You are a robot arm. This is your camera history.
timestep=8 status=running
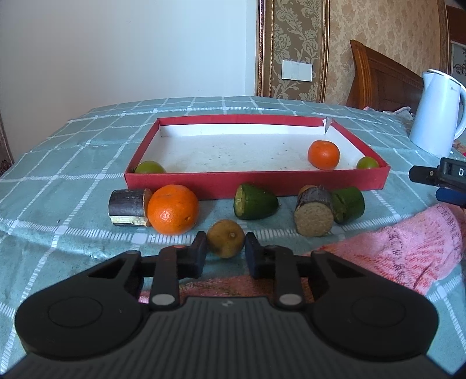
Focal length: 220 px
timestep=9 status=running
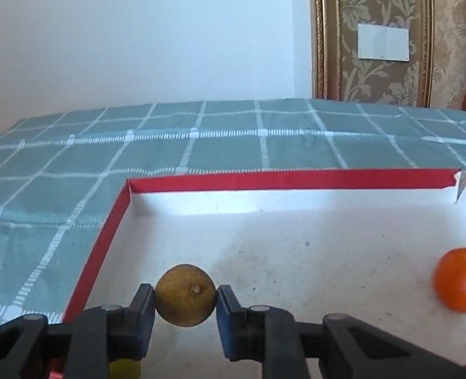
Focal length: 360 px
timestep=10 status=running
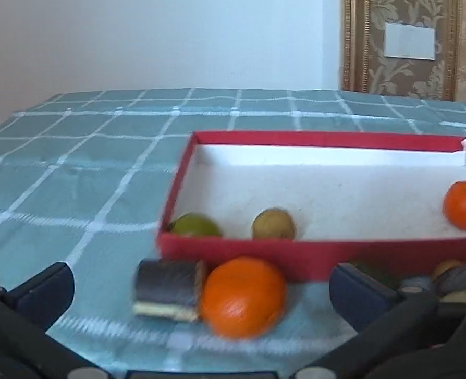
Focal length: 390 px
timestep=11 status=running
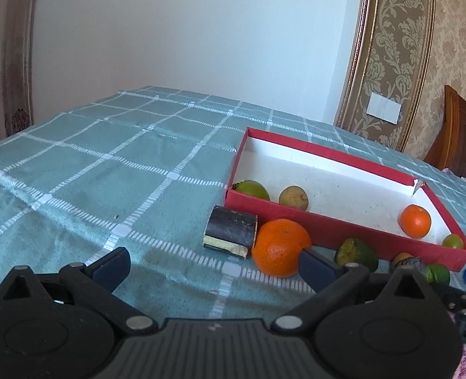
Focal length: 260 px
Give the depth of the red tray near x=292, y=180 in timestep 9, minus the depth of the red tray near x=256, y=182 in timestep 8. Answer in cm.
8.5 centimeters
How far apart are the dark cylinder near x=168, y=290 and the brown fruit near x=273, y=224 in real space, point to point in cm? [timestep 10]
Roughly 8.7 centimeters
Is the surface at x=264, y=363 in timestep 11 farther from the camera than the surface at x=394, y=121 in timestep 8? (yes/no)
No
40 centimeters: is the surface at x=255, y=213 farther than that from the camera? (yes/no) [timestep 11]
No
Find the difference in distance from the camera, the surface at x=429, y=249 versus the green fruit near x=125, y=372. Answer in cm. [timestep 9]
Roughly 10.2 centimeters
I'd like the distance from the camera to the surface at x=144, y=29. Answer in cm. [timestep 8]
Roughly 64.1 centimeters
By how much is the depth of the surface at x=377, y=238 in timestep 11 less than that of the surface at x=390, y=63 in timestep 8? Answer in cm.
77.8 centimeters
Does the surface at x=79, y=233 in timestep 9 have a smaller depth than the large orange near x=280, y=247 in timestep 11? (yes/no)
No
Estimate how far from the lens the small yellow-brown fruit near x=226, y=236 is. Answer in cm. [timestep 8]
Roughly 13.7 centimeters
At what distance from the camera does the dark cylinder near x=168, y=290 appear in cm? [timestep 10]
Roughly 18.5 centimeters
